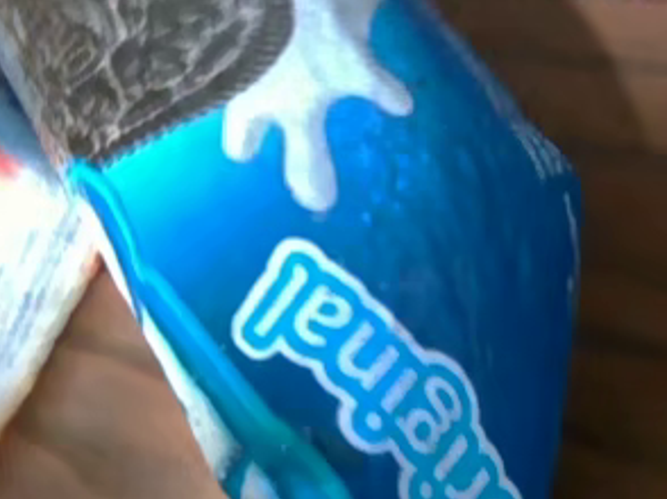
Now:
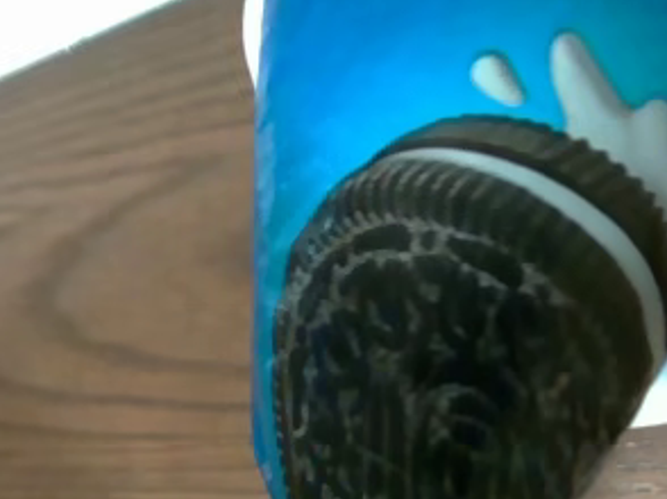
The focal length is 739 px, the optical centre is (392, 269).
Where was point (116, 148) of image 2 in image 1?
out of view
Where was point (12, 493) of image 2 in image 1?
out of view
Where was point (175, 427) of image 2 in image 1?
out of view
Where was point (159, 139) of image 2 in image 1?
out of view
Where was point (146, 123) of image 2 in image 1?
out of view
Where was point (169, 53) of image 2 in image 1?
out of view
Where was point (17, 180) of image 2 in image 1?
out of view
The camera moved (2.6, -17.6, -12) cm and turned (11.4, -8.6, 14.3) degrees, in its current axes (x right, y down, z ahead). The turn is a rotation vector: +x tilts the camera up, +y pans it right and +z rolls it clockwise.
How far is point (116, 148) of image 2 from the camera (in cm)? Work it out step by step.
Same point in image 1: out of view, so can't triangulate
Depth by eye ≈ 28.8 cm
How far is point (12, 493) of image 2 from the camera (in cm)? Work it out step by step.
Same point in image 1: out of view, so can't triangulate
Depth by eye ≈ 30.3 cm
